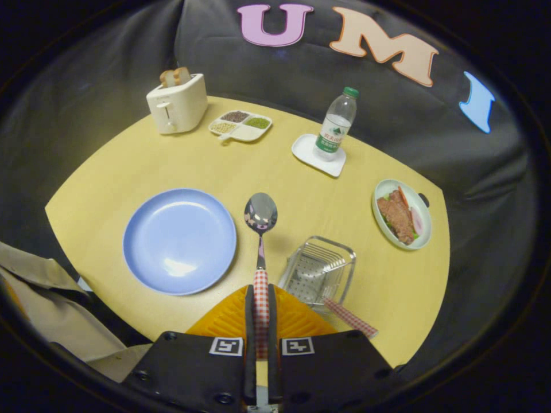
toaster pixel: (178, 103)
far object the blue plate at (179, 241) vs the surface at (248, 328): The blue plate at (179, 241)
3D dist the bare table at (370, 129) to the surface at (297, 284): Not visible
